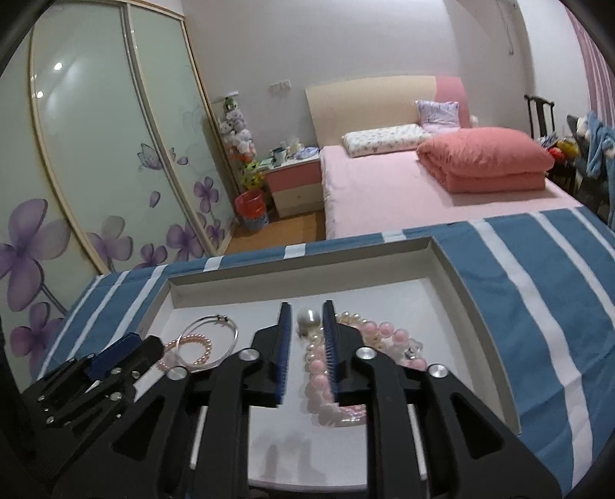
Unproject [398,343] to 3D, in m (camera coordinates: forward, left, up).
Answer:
(0.166, -0.071, -0.074)

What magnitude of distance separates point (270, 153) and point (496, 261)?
2141 mm

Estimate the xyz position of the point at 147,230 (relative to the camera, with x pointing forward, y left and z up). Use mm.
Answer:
(1093, 881, 100)

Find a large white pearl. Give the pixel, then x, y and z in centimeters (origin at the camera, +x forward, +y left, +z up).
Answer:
[308,319], at (20.8, -0.1, -6.3)

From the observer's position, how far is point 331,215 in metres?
1.040

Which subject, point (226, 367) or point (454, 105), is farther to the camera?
point (454, 105)

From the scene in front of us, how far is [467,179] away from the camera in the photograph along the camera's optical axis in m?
0.865

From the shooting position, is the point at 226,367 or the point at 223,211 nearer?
the point at 226,367

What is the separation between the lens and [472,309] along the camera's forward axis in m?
0.147

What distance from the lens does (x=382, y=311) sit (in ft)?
0.678

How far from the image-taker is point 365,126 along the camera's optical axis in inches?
70.99

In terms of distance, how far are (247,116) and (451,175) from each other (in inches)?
69.47

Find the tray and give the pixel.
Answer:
[442, 269]

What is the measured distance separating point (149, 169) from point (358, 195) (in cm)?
120.5

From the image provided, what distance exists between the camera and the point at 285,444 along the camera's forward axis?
12.6 centimetres

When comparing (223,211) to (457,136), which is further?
(223,211)

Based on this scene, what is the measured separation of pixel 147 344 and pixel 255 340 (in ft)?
0.331

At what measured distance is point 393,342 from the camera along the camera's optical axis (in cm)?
16.8

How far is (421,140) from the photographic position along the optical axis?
144.6 centimetres
